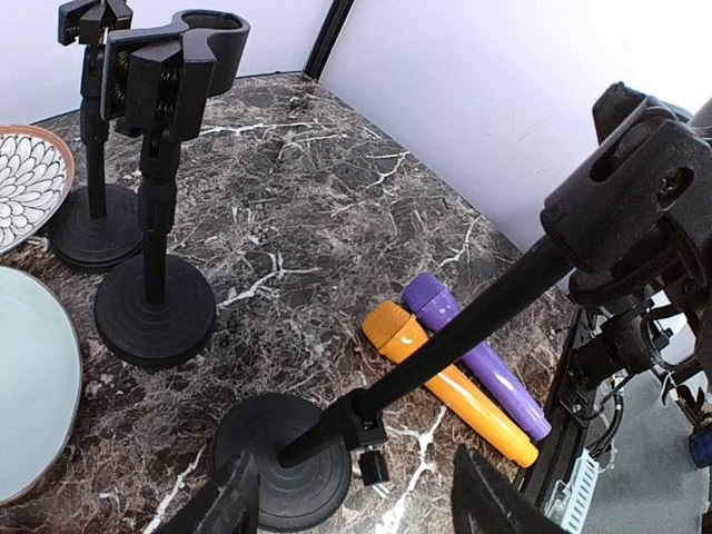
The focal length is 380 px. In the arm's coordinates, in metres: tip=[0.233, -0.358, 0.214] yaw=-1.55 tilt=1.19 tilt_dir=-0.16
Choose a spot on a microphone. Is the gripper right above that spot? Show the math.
Microphone: at (394, 330)
Going straight down, the gripper lands at: (242, 516)
Error right in the image ~ 0.110 m
Error up in the image ~ 0.165 m
Image right, in the arm's axes = (cos(yaw), sin(yaw)) = (cos(-1.55), sin(-1.55)) = (0.021, -1.000)
Image up, in the arm's axes = (-sin(yaw), cos(yaw)) = (1.000, 0.021)
Move = error right * image right + error up * image up = 0.110 * (0.021, -1.000) + 0.165 * (1.000, 0.021) = (0.167, -0.107) m
Target = tip + move = (0.233, -0.358) + (0.167, -0.107) = (0.400, -0.465) m
Distance to move = sqrt(0.167**2 + (-0.107)**2) = 0.198 m
Lined up (within 0.02 m)? 0.198 >= 0.02, so no
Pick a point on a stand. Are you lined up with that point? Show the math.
Stand: at (95, 233)
Going straight down, the gripper lands at: (242, 516)
Error right in the image ~ -0.179 m
Error up in the image ~ 0.205 m
Image right, in the arm's axes = (cos(yaw), sin(yaw)) = (cos(-1.55), sin(-1.55)) = (0.021, -1.000)
Image up, in the arm's axes = (-sin(yaw), cos(yaw)) = (1.000, 0.021)
Move = error right * image right + error up * image up = -0.179 * (0.021, -1.000) + 0.205 * (1.000, 0.021) = (0.201, 0.183) m
Target = tip + move = (0.233, -0.358) + (0.201, 0.183) = (0.434, -0.175) m
Distance to move = sqrt(0.201**2 + 0.183**2) = 0.272 m
Lined up (within 0.02 m)? 0.272 >= 0.02, so no
